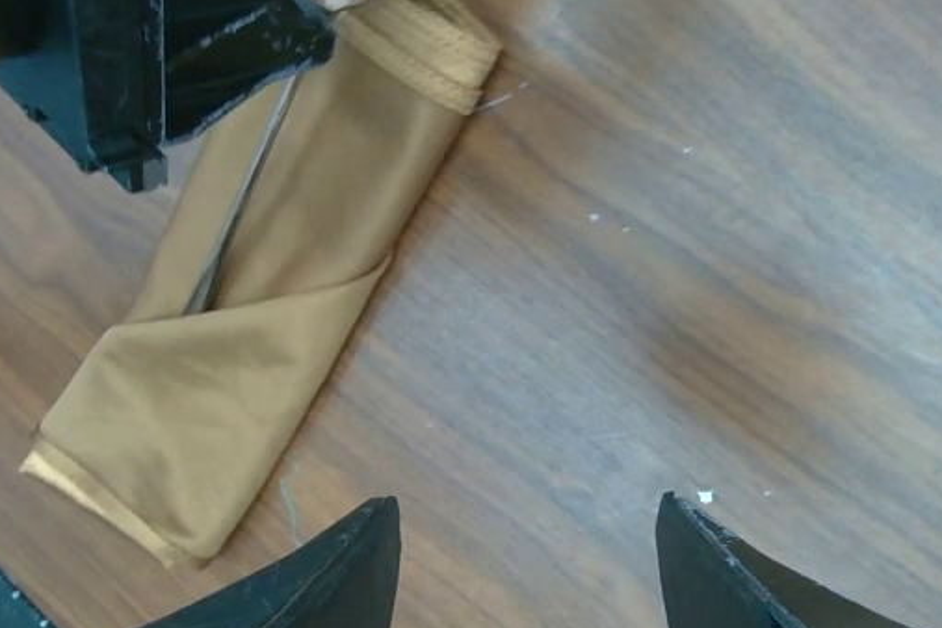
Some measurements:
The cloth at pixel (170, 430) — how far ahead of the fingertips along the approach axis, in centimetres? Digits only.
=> 12.0
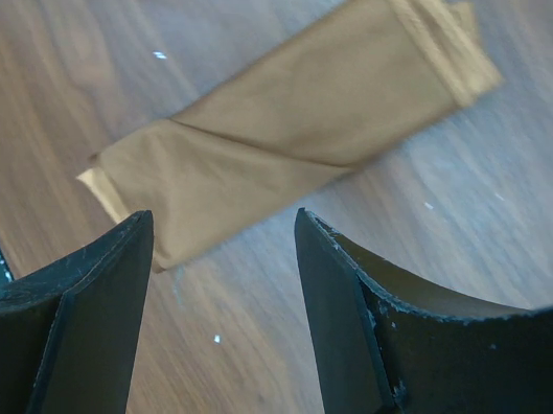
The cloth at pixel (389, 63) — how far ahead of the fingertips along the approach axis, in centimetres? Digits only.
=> 11.0
